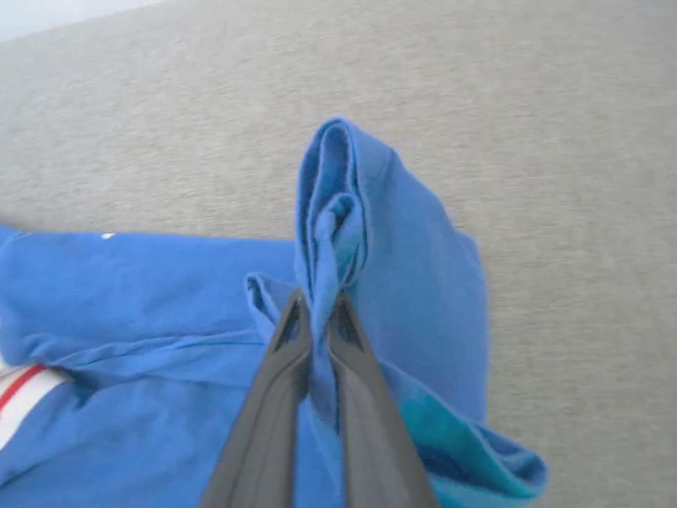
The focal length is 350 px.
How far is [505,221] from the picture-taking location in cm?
17.8

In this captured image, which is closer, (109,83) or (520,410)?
(520,410)

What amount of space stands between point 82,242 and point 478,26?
0.28 m

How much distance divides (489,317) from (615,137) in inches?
5.01

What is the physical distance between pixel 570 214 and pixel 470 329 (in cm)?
8.2

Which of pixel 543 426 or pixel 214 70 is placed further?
pixel 214 70

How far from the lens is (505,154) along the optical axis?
0.630ft

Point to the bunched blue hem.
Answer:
(334, 204)

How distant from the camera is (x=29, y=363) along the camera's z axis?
0.506 feet

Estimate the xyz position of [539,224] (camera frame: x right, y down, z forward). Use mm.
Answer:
(99, -15, 177)

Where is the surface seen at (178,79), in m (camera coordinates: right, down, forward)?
(-0.110, -0.120, 0.230)

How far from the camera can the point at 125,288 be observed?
16.2 centimetres

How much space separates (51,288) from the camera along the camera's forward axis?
0.533ft

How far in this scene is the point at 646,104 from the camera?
0.663 feet

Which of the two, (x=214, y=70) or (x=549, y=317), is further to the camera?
(x=214, y=70)

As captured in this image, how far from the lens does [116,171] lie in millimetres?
202

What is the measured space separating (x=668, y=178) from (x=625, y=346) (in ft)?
0.32

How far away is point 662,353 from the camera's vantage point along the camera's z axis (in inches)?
6.18
